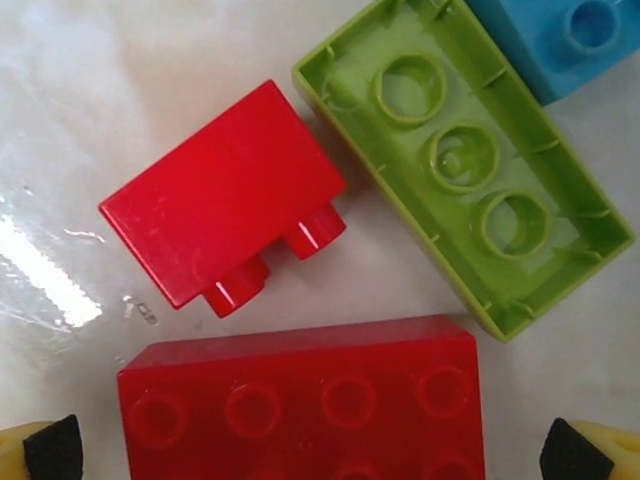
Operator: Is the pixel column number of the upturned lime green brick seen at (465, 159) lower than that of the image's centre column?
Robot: no
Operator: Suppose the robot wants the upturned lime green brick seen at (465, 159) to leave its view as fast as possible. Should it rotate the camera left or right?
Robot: left
